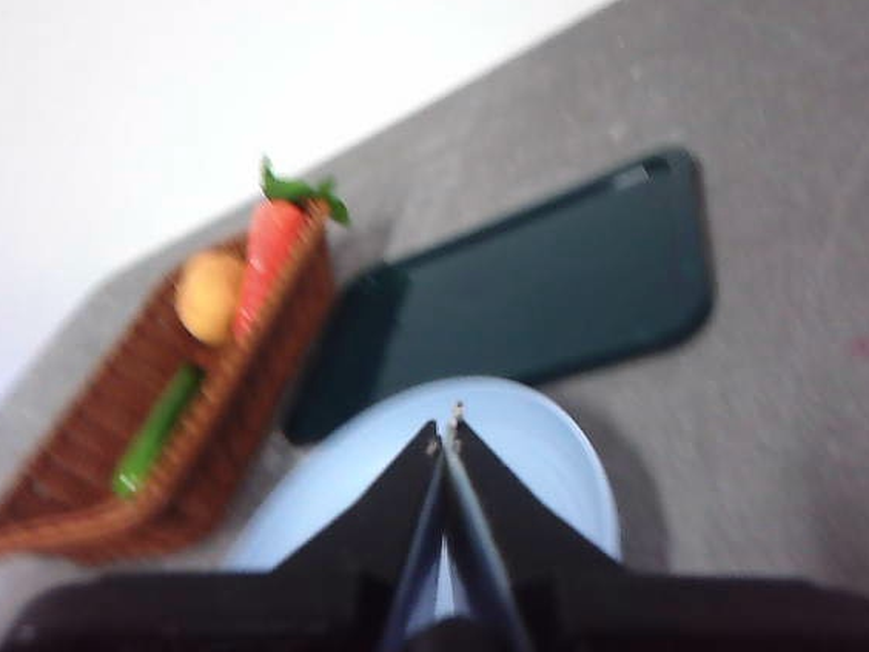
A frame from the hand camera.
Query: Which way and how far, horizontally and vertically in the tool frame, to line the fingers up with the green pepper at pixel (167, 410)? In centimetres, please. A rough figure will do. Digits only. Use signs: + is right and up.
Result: [-20, -17]
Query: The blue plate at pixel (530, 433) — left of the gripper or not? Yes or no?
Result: No.
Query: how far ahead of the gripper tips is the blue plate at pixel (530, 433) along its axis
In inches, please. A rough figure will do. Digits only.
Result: 6
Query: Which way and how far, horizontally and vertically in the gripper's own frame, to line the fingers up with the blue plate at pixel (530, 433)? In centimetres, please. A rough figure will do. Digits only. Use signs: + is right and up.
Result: [4, -9]
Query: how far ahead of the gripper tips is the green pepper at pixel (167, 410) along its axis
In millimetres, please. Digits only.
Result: 325
